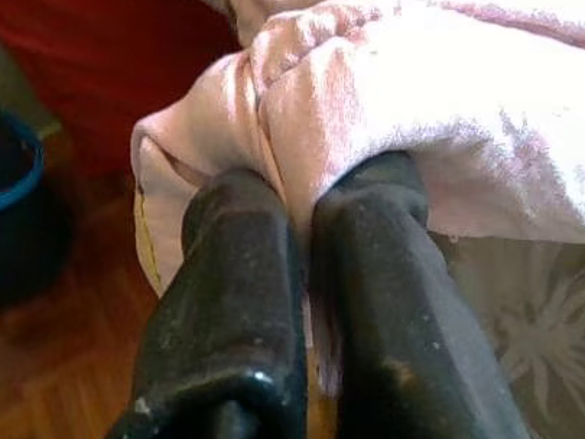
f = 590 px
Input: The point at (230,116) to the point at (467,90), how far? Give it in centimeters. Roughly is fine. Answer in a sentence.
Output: The 3D distance between the point at (230,116) and the point at (467,90) comes to 4 cm.
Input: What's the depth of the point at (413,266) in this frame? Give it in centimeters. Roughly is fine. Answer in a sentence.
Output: The distance between the lens and the point at (413,266) is 6 cm.
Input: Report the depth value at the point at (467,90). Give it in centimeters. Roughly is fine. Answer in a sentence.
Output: Seen from the camera, the point at (467,90) lies at a depth of 9 cm.
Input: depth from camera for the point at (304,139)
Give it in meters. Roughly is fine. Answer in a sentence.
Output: The point at (304,139) appears at a camera distance of 0.08 m.
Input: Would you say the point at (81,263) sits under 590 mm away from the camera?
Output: No
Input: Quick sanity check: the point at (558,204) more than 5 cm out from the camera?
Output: Yes
